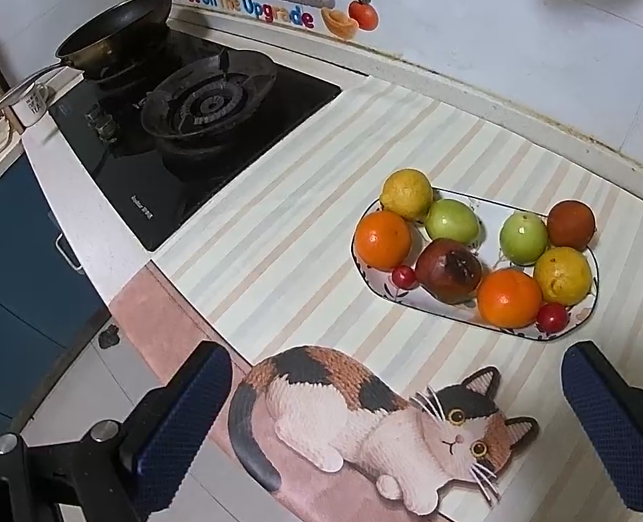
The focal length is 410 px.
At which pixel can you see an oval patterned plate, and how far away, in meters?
(585, 313), 0.351 meters

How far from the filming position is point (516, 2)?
37.9 centimetres

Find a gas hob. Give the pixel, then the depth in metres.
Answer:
(191, 145), 0.619 metres

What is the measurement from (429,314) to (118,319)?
389mm

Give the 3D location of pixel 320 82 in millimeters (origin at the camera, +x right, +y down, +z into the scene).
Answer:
(-10, -306, 662)

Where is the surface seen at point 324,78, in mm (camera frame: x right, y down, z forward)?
(-2, -320, 671)

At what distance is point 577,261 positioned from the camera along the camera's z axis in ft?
1.122

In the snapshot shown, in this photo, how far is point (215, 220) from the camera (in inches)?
21.20

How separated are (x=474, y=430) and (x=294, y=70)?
650mm

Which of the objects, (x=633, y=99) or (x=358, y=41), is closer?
(x=633, y=99)

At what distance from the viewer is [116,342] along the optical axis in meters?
1.364

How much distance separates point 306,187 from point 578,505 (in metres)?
0.494

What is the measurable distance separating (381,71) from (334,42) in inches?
4.51

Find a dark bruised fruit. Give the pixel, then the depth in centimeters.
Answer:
(447, 269), 36.8 centimeters

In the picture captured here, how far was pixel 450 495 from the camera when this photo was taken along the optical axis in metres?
0.320

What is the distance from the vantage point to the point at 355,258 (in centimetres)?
43.8

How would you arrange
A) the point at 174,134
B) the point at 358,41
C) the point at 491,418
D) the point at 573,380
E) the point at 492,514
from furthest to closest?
the point at 358,41
the point at 174,134
the point at 491,418
the point at 492,514
the point at 573,380

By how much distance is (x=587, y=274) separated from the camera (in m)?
0.341

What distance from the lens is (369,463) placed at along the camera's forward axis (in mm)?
351

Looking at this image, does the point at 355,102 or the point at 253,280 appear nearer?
the point at 253,280

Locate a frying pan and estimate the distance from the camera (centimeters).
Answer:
[116,35], 66.4 centimeters
